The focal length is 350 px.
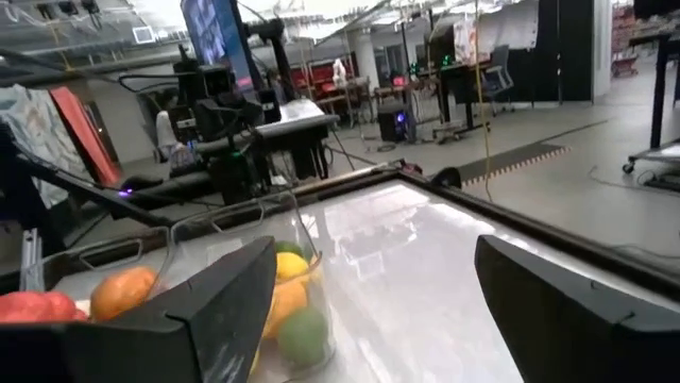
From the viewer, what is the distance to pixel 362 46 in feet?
17.787

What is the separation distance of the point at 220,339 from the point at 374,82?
18.847 feet

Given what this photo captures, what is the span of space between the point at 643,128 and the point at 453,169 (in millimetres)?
4811

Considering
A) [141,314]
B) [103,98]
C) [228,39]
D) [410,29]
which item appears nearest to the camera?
[141,314]

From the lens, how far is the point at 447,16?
522.5 cm

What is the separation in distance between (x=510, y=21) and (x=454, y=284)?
6.123m

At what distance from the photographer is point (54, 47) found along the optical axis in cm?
470.4

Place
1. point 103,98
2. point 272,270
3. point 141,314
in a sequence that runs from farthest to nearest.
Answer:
1. point 103,98
2. point 272,270
3. point 141,314

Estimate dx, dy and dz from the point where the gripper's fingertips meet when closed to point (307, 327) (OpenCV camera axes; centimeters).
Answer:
(-4.1, 9.9, 19.5)

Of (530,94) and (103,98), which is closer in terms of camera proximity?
(103,98)

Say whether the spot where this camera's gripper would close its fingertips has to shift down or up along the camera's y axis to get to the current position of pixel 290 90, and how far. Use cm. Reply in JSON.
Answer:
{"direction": "up", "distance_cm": 46.4}

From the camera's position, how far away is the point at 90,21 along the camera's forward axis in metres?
4.734

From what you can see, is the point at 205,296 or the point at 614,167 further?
the point at 614,167

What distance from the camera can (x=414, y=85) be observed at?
5087mm

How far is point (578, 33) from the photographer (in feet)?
16.772

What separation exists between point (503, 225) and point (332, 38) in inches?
219.28

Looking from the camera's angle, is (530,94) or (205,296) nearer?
(205,296)

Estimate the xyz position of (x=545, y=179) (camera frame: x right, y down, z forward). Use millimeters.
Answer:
(1921, -133, 3269)

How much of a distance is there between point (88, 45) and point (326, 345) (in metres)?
6.120

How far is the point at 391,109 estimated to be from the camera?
16.926 ft

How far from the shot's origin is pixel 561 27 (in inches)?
204.35

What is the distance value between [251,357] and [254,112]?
508mm

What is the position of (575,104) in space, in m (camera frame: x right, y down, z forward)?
(3.745, -1.424, 5.541)

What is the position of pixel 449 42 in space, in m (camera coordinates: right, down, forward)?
(1.458, -2.054, 4.700)

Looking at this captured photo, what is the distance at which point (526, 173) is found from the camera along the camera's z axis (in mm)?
3476

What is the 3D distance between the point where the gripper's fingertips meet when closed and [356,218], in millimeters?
545

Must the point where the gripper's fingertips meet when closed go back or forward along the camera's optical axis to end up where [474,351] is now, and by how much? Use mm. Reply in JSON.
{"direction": "forward", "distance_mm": 197}
